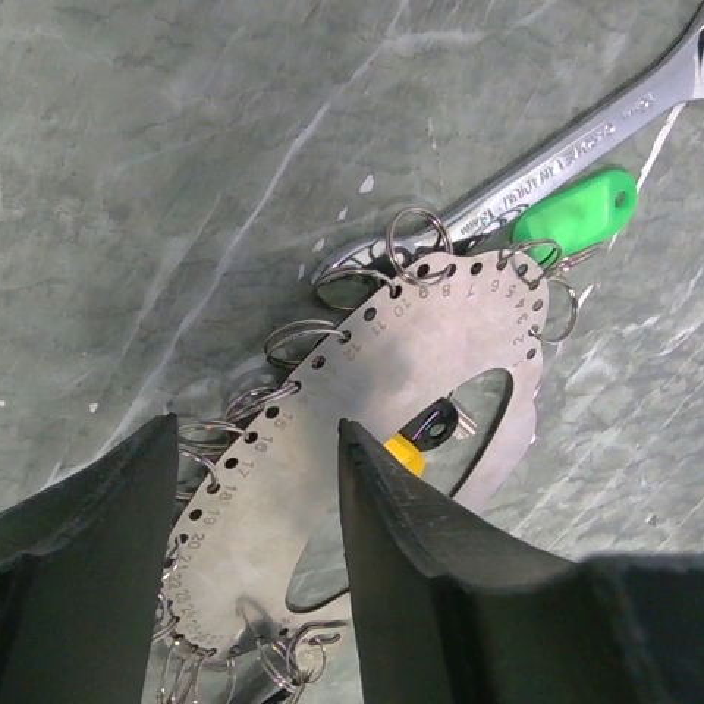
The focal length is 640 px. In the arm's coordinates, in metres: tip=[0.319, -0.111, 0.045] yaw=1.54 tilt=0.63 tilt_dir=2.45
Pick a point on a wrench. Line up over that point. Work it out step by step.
Wrench: at (693, 74)
Spot straight below the gripper: (210, 372)
Offset right in the image: about 0.156 m
Offset up in the image: about 0.080 m
Image right, in the arm's axes = (cos(yaw), sin(yaw)) = (cos(1.54), sin(1.54)) = (0.031, 1.000)
Image up, in the arm's axes = (-sin(yaw), cos(yaw)) = (-1.000, 0.031)
Move = offset right * image right + offset up * image up = 0.156 * (0.031, 1.000) + 0.080 * (-1.000, 0.031) = (-0.075, 0.158) m
New position = tip + move = (0.319, -0.111) + (-0.075, 0.158) = (0.244, 0.047) m
Length of the move = sqrt((-0.075)^2 + 0.158^2) = 0.175 m
Already lined up (within 0.02 m)? 0.175 >= 0.02, so no
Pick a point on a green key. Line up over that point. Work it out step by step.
Green key: at (580, 216)
Spot straight below the gripper: (210, 372)
Offset right in the image: about 0.121 m
Offset up in the image: about 0.038 m
Image right, in the arm's axes = (cos(yaw), sin(yaw)) = (cos(1.54), sin(1.54)) = (0.031, 1.000)
Image up, in the arm's axes = (-sin(yaw), cos(yaw)) = (-1.000, 0.031)
Move = offset right * image right + offset up * image up = 0.121 * (0.031, 1.000) + 0.038 * (-1.000, 0.031) = (-0.034, 0.122) m
New position = tip + move = (0.319, -0.111) + (-0.034, 0.122) = (0.285, 0.011) m
Length of the move = sqrt((-0.034)^2 + 0.122^2) = 0.127 m
Already lined up (within 0.02 m)? 0.127 >= 0.02, so no
